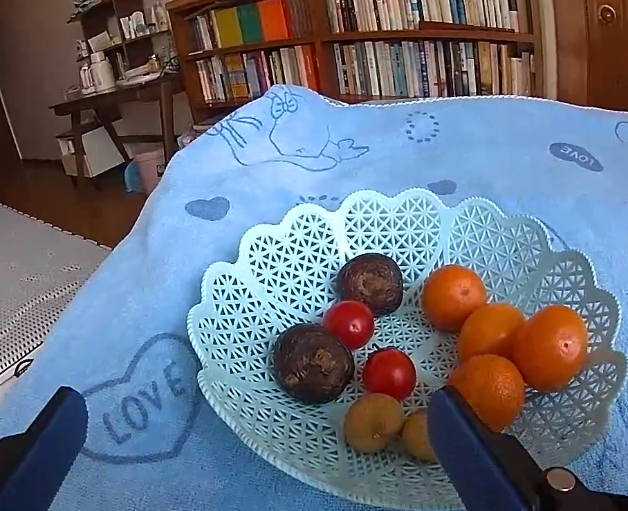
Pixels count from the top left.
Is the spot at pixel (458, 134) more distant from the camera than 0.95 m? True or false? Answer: False.
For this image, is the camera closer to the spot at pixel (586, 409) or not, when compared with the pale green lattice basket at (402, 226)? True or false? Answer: True.
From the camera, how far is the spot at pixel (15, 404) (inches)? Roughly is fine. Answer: 7 in.
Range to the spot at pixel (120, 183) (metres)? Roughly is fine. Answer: That's 2.89 m.
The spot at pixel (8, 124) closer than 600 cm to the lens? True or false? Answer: True.
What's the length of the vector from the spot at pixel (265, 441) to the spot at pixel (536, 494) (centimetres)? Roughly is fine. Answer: Roughly 11 cm in a straight line.
